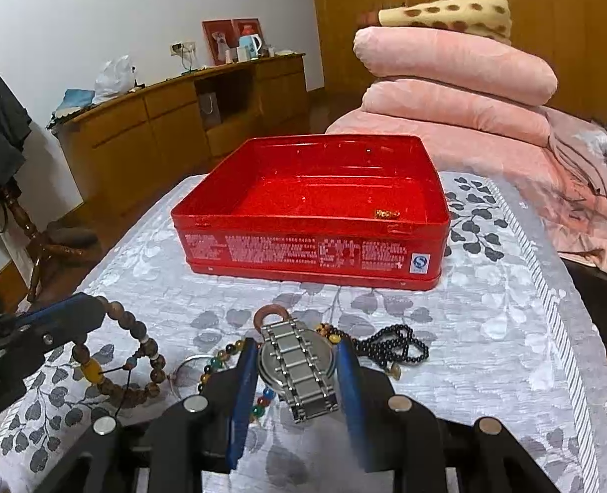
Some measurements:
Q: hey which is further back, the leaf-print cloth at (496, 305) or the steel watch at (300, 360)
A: The leaf-print cloth
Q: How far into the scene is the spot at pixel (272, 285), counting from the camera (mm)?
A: 275 mm
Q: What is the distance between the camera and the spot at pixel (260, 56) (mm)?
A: 2121 mm
